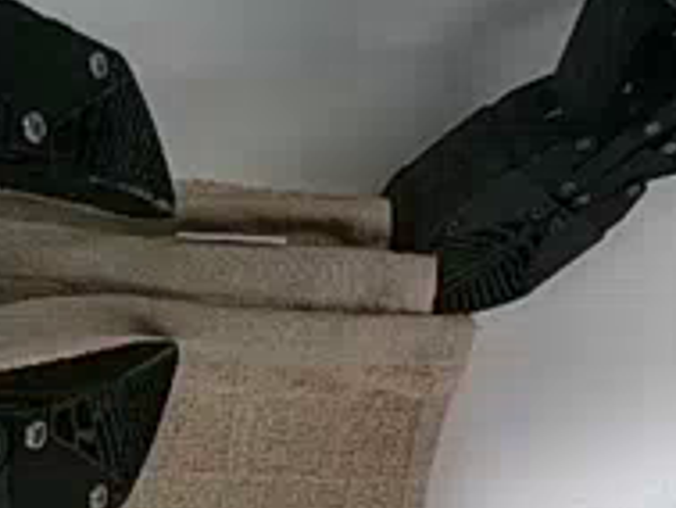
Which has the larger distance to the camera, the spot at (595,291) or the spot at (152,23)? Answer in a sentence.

Depth comparison of the spot at (595,291) and the spot at (152,23): the farther is the spot at (595,291).

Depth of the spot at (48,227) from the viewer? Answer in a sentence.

From the lens, the spot at (48,227) is about 21.6 centimetres away.

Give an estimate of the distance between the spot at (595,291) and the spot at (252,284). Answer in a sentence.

The spot at (595,291) and the spot at (252,284) sit about 13.6 centimetres from each other.

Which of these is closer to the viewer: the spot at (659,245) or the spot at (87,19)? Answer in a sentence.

Out of the spot at (659,245) and the spot at (87,19), closest to the camera is the spot at (87,19).

